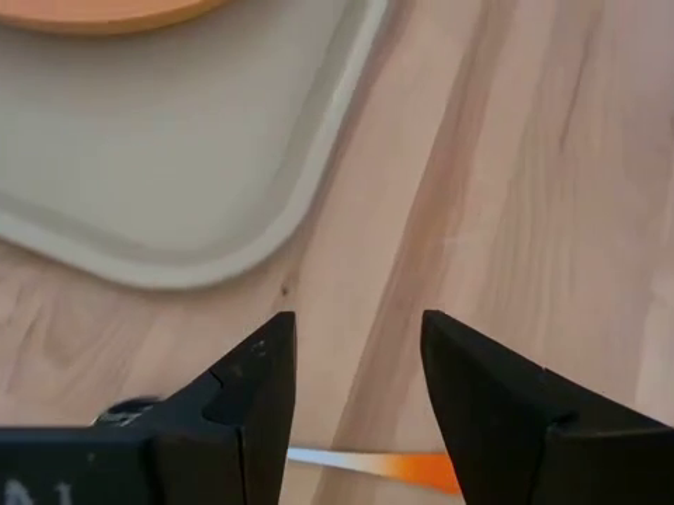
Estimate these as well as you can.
<question>camera to the surface at x=287, y=340 distance pls
In cm, please. A rough figure will do.</question>
<answer>9cm</answer>
<question>camera to the surface at x=428, y=41 distance pls
In cm, please. A rough figure will do.</question>
<answer>27cm</answer>
<question>camera to the surface at x=504, y=337 distance pls
In cm, please. A rough figure will do.</question>
<answer>23cm</answer>
<question>camera to the surface at x=207, y=128 distance pls
In cm, please. A rough figure will do.</question>
<answer>23cm</answer>
<question>camera to the surface at x=195, y=205 distance pls
In cm, please. A rough figure will do.</question>
<answer>22cm</answer>
<question>camera to the surface at x=218, y=474 distance pls
In cm, please. A rough figure will do.</question>
<answer>5cm</answer>
<question>What's the depth to the surface at x=30, y=385 (cm)? A rough figure will do.</question>
<answer>18cm</answer>
